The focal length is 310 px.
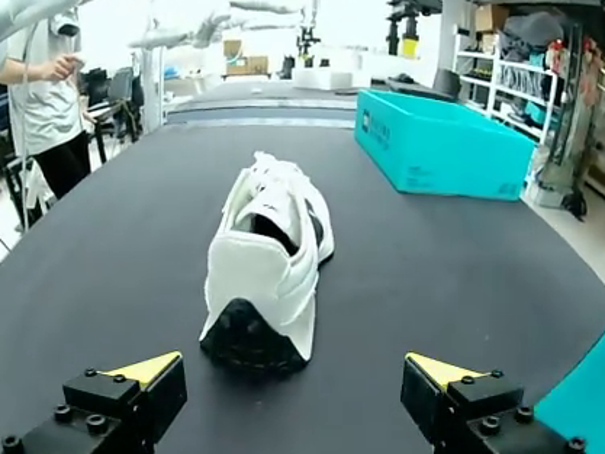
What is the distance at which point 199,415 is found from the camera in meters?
0.181

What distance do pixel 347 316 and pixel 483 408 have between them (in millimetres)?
216

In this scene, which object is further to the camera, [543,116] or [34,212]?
[543,116]

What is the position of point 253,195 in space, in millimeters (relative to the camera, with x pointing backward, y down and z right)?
(-269, -29, -44)

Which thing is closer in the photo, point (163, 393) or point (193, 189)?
point (163, 393)

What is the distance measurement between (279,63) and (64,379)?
172.00 inches

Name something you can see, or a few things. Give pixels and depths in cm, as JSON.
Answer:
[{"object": "white shoe", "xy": [266, 247], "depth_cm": 17.7}]

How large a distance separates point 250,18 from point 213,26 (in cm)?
77.4

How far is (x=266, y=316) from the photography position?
7.36 inches

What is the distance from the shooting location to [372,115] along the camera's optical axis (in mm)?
649

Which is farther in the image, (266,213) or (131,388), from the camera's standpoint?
(266,213)

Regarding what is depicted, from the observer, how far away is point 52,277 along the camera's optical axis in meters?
0.288

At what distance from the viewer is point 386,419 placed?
0.184 m

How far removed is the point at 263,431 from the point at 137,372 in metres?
0.132

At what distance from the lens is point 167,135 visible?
0.841 metres

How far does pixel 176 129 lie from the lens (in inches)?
35.66

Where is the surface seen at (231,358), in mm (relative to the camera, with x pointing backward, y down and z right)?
(-210, 99, -53)

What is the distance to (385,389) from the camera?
0.679 feet
